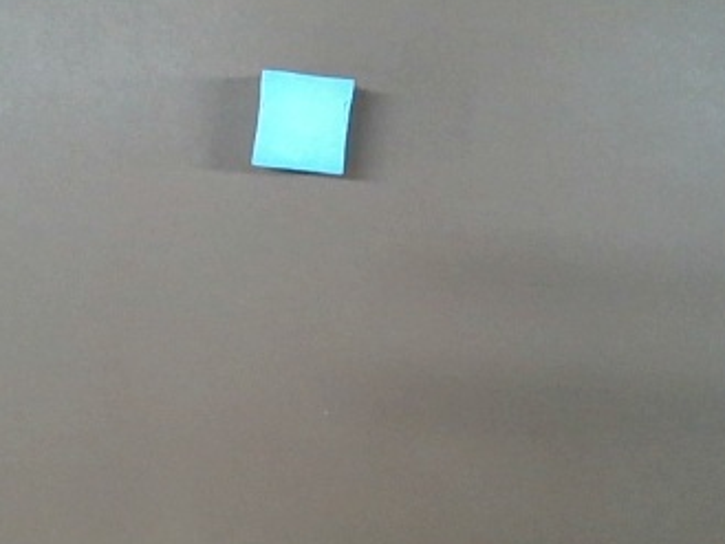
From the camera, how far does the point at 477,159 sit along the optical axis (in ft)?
2.056

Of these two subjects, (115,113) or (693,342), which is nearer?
(115,113)

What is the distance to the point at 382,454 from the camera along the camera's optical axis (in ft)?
2.140

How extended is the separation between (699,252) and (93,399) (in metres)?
0.461

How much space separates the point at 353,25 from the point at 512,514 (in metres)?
0.384

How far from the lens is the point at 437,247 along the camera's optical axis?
0.633 m

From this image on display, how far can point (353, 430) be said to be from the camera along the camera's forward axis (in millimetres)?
648

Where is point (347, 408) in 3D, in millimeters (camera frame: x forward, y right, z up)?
(645, -13, -103)

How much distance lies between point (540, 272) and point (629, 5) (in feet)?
0.640

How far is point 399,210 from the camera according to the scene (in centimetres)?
62.8

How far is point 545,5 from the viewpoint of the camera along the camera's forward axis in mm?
615

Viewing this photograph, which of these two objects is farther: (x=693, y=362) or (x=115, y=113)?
(x=693, y=362)

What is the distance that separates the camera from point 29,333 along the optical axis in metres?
0.620

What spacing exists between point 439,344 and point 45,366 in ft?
0.975

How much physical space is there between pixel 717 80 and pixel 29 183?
1.630ft

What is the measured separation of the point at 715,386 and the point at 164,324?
0.413 metres

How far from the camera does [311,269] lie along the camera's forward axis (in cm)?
62.9

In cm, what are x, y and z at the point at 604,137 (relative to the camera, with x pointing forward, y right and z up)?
(63.1, 17.1, 9.6)

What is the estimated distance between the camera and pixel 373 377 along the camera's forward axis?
64.3 centimetres

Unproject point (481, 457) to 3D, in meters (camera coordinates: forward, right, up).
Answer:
(0.658, 0.089, -0.141)
